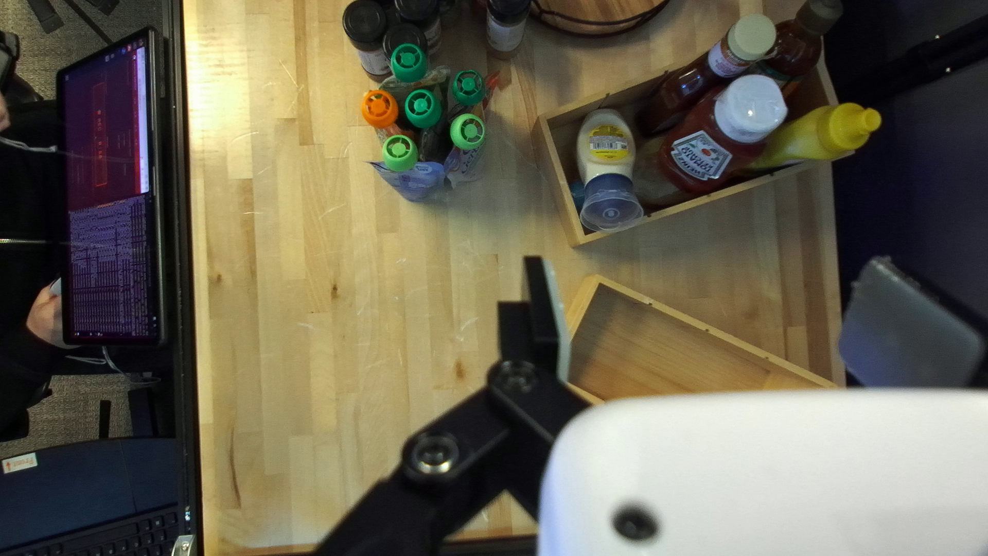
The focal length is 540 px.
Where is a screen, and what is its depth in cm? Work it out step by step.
Position in the image: (113, 196)
Edges: (103, 51), (112, 340)
Span in the image = √((112 − 103)² + (340 − 51)²) = 289 px
Physical span ≈ 34.9 cm
Depth = focal length × physical span / span in the image = 540 × 34.9 / 289 = 65.2 cm
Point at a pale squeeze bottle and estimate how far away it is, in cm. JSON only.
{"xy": [607, 155], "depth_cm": 56.6}
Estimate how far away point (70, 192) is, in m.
0.692
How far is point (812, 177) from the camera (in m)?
0.655
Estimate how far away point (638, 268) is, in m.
0.644
